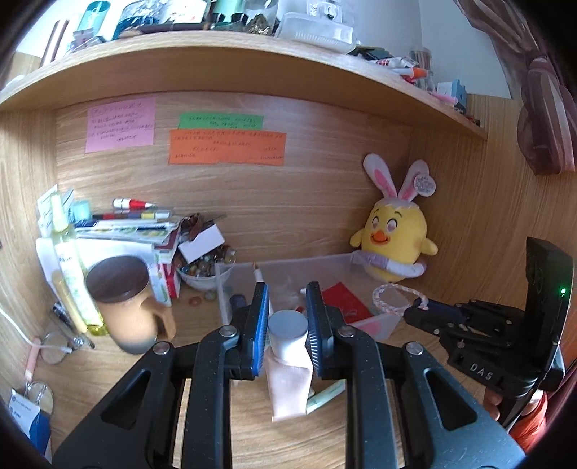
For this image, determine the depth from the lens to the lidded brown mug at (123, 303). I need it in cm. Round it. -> 18cm
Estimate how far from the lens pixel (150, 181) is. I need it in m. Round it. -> 0.33m
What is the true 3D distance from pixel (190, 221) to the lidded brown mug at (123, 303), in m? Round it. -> 0.20m
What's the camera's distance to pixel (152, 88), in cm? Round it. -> 23cm
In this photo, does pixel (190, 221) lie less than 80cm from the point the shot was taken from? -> yes
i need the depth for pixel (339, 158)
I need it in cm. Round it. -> 43cm
